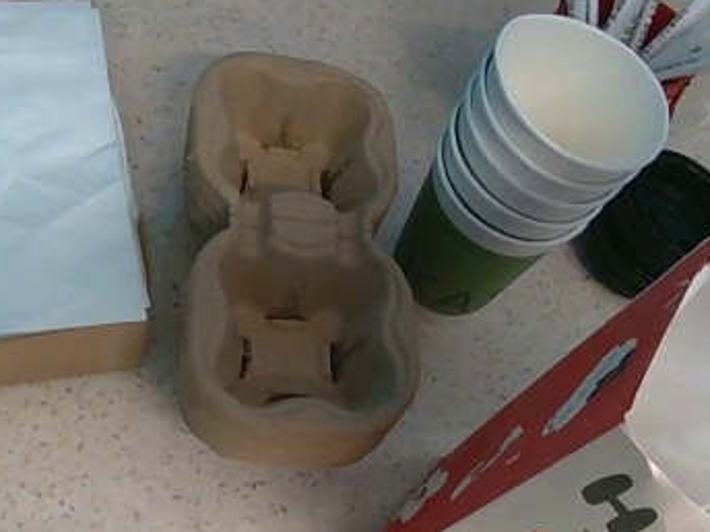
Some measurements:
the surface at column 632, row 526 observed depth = 176 mm
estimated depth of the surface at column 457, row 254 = 421 mm
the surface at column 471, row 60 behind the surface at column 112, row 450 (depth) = 239 mm
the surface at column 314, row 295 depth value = 401 mm
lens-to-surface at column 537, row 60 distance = 381 mm
